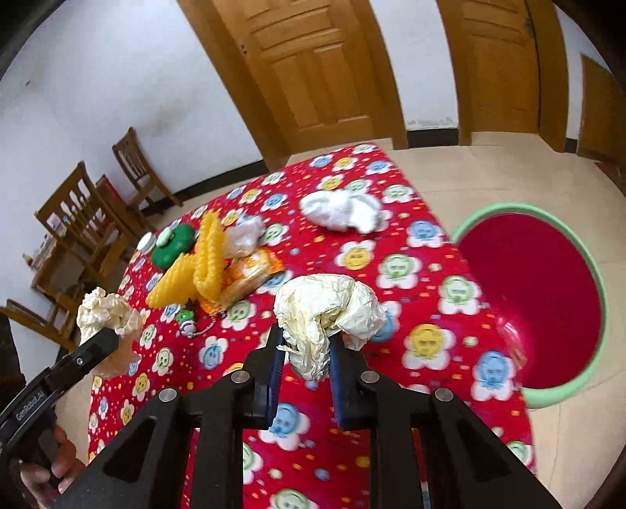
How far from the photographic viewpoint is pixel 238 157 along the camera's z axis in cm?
161.3

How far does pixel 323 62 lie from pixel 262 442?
5.633 ft

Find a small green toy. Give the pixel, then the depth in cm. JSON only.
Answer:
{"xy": [186, 319], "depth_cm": 24.4}

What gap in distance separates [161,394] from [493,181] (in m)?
1.421

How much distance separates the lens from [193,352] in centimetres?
22.9

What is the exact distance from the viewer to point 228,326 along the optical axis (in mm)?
233

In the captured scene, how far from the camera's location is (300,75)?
47.47 inches

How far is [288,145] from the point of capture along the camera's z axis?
1672mm

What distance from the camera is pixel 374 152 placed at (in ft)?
1.137

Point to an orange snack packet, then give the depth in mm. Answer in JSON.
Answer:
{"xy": [250, 270], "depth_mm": 245}

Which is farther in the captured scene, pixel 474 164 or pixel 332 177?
pixel 474 164

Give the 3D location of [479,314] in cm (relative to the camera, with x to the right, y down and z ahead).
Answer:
(13.5, 3.7, 15.2)

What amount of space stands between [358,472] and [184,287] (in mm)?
227

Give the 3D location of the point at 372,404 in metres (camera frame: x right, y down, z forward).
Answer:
(0.020, 0.043, 0.065)

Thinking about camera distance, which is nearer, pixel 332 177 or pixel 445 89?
pixel 332 177

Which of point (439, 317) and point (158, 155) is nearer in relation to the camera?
point (439, 317)

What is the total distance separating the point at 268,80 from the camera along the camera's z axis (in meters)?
1.261

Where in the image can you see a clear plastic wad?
[245,237]

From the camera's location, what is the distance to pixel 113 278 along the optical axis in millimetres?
1058

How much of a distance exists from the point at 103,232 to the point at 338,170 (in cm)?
137.9
